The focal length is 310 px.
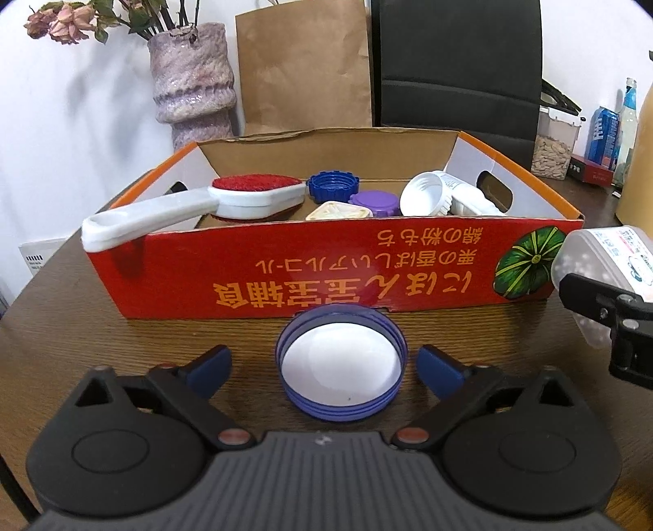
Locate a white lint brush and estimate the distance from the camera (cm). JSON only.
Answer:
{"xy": [253, 196], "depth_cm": 21.0}

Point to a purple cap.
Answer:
[374,202]

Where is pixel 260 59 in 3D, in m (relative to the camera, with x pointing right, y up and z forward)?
(-0.099, 0.328, 0.378)

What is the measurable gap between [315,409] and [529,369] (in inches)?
4.94

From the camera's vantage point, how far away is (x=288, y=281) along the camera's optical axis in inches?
6.54

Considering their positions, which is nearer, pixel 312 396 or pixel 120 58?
pixel 312 396

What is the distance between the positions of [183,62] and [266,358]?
0.41 m

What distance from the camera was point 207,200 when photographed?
194mm

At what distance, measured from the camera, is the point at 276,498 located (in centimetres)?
4.1

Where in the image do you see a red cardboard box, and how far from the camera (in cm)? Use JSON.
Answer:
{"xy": [327, 270], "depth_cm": 16.2}

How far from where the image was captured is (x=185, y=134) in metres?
0.40

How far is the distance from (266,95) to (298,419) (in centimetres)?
44.3

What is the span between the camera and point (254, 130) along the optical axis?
443 mm

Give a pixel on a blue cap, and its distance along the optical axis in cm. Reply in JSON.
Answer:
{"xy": [333, 184], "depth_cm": 32.0}

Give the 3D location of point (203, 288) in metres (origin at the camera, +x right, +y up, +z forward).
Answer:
(-0.071, -0.009, 0.168)

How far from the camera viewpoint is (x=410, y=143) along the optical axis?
13.00 inches

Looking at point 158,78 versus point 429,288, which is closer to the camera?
point 429,288

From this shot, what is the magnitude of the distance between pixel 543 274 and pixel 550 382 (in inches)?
4.89

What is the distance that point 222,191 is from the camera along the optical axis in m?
0.20

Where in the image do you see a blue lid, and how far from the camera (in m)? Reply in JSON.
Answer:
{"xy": [341, 364], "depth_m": 0.155}

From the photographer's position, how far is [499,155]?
243 mm

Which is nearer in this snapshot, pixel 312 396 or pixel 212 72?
pixel 312 396
